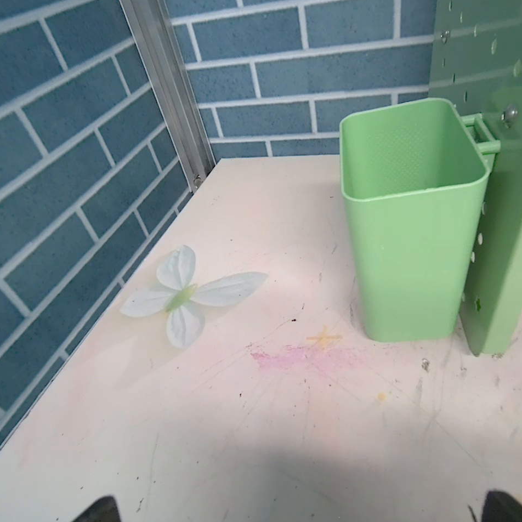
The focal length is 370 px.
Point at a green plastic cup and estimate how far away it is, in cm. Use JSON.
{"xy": [418, 260], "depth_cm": 18.2}
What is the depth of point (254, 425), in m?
0.212
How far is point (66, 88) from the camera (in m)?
0.329
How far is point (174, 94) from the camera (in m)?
0.442
